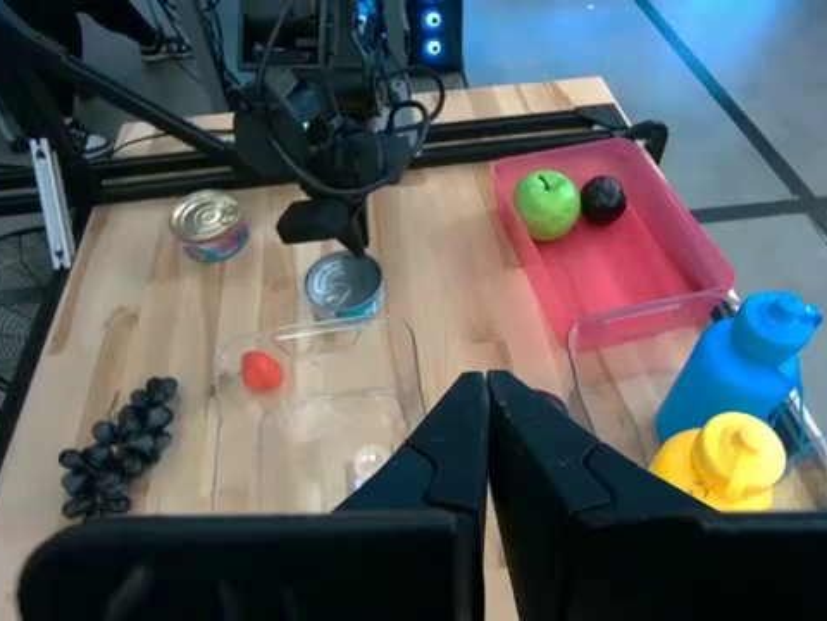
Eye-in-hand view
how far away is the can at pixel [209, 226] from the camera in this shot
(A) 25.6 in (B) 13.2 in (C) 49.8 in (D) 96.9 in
(A)
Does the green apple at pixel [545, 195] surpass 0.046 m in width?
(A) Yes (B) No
(A)
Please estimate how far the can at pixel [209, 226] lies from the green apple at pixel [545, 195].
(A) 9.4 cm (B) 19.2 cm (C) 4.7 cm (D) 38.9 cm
(D)
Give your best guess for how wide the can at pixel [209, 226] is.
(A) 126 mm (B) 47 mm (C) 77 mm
(C)
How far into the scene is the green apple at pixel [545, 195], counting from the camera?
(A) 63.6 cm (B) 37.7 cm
(A)
